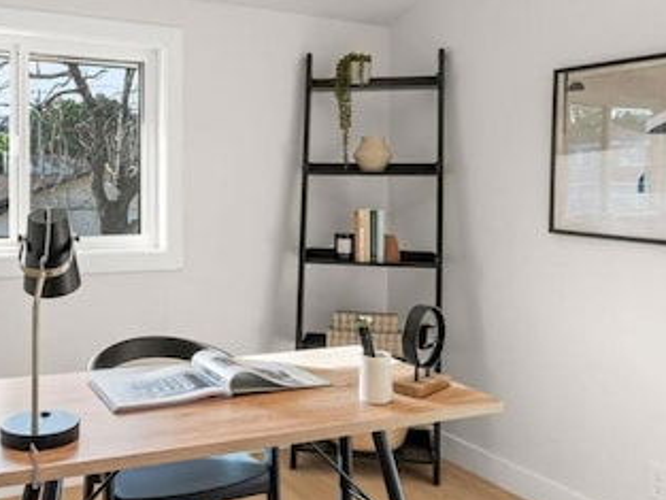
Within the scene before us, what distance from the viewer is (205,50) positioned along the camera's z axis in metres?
3.03

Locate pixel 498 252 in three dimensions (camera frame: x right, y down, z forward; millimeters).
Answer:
(662, -2, 3098)

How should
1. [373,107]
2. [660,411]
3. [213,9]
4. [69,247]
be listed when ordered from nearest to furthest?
[69,247]
[660,411]
[213,9]
[373,107]

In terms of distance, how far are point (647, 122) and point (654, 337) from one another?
704mm

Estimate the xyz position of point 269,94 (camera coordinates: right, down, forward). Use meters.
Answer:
(-0.30, -0.71, 3.22)

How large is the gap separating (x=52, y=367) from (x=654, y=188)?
2.26m

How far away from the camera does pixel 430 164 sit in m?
3.32

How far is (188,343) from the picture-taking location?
7.43 ft

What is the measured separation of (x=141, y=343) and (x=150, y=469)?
16.8 inches

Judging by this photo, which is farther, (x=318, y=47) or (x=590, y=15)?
(x=318, y=47)

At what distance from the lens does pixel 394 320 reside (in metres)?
3.29

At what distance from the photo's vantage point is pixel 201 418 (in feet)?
5.15

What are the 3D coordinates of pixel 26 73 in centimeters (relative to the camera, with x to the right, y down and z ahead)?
(-124, -71, 271)

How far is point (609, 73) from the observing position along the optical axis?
2587 millimetres

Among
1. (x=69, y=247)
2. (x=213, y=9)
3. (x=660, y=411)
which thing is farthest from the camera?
(x=213, y=9)

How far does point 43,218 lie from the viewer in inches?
54.7

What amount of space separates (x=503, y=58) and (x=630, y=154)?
70cm

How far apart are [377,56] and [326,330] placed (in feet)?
4.48

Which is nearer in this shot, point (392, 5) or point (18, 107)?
point (18, 107)

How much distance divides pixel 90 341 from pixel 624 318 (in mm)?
1979

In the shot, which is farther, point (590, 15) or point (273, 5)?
point (273, 5)

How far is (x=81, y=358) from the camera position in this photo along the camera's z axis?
9.32 feet

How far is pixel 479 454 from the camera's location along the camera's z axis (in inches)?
127
